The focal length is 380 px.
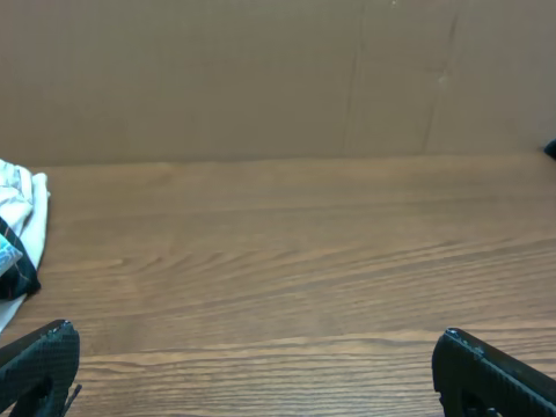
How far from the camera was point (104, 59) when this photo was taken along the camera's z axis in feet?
1.681

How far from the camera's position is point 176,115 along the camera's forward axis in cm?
56.7

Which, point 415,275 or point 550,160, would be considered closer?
point 415,275

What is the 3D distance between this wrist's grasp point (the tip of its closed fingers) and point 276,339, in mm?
220

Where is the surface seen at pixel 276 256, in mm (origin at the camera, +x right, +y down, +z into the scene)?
(-2, 51, 397)

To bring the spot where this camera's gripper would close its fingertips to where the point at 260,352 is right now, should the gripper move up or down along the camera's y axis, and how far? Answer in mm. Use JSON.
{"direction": "down", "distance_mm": 78}

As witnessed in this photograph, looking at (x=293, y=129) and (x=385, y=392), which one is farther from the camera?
(x=293, y=129)

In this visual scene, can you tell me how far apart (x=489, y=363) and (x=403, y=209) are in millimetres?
436

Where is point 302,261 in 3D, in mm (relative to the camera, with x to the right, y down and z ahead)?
(25, 54, 391)

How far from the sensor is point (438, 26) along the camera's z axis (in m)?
0.557

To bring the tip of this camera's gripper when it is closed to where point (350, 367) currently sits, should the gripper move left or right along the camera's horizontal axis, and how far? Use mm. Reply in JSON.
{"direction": "right", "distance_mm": 60}

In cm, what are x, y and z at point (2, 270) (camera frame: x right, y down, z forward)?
(-20.9, 4.7, 27.3)

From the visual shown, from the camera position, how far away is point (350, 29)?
1.777 feet

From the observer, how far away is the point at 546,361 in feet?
0.977

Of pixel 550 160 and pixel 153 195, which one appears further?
pixel 550 160

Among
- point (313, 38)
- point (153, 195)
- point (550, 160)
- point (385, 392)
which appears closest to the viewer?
point (385, 392)

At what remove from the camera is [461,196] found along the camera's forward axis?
0.533 meters

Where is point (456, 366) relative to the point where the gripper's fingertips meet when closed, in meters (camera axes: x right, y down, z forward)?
(0.047, 0.002, -0.007)

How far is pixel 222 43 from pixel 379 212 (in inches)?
12.45

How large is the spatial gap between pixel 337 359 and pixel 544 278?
0.803 ft

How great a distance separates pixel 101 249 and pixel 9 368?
1.164 feet

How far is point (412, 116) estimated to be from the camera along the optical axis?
0.625 metres

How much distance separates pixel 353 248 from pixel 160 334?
220 mm

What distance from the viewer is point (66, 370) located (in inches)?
3.46

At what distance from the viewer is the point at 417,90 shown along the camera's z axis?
60.3 cm

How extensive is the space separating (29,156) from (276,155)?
0.390m

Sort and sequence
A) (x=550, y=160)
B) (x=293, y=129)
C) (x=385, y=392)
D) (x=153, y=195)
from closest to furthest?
1. (x=385, y=392)
2. (x=153, y=195)
3. (x=293, y=129)
4. (x=550, y=160)
